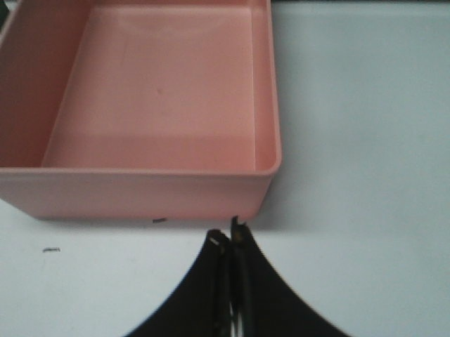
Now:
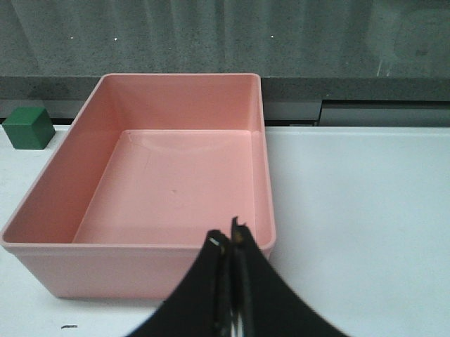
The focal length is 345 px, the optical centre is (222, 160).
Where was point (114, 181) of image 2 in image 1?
[86, 77]
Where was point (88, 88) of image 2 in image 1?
out of view
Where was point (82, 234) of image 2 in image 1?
[55, 146]
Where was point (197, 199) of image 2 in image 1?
[188, 102]
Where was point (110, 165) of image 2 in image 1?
[79, 56]
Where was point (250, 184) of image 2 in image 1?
[250, 81]
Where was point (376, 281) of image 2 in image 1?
[388, 197]
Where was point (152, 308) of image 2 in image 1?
[141, 229]
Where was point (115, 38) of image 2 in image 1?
out of view
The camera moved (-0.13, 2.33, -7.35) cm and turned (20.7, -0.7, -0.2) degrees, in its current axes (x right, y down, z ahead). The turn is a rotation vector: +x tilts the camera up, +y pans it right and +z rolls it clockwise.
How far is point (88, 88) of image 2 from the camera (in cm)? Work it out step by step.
Match in image 1: out of view, so can't triangulate
Depth ≈ 55.7 cm
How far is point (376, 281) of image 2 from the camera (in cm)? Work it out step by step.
Match in image 1: (388, 197)
Lens distortion: small
With the camera's turn undone = (388, 197) rotated by (-20.7, 0.7, 0.2) degrees = (412, 336)
Parallax in y = 336 - 281 = 55 px
Pixels from centre = 336 - 160 = 176 px
Depth = (focal length * move down - pixels from centre * move ahead) / parallax = (345 * 2.33 - 176 * (-7.35)) / 55 = (803.85 - (-1293.6)) / 55 = 2097.45 / 55 = 38.1 cm
